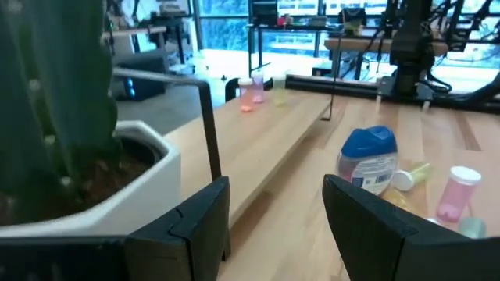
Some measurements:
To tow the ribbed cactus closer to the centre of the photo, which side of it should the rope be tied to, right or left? Right.
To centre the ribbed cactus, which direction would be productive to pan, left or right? Left.
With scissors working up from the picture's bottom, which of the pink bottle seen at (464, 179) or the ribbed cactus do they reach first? The pink bottle.
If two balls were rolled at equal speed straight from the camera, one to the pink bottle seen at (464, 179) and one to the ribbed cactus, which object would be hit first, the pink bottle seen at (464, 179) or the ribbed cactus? The ribbed cactus.
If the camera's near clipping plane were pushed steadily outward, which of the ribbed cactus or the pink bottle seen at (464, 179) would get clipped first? The ribbed cactus.
